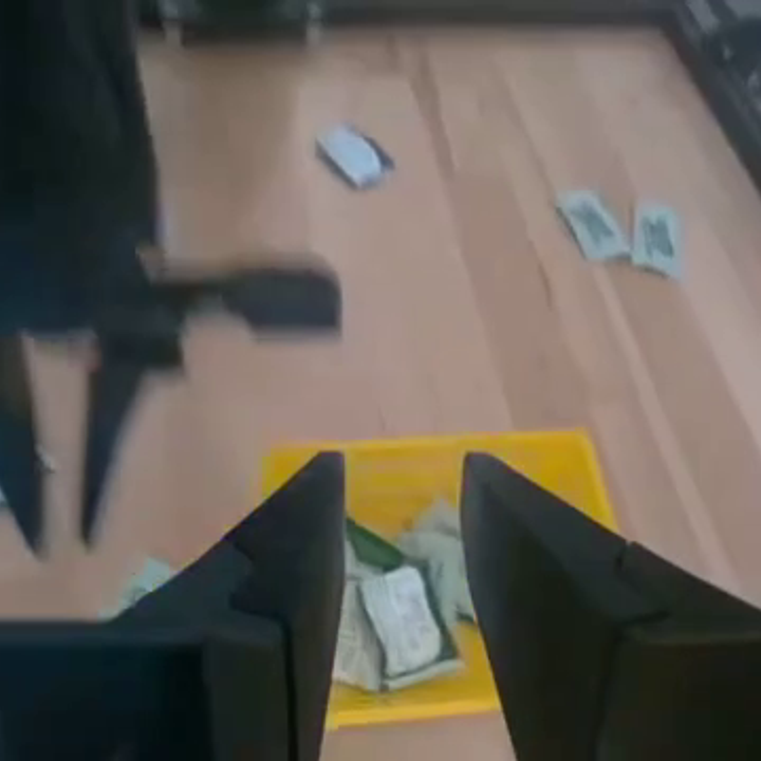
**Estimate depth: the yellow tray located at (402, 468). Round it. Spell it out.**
thirty-two centimetres

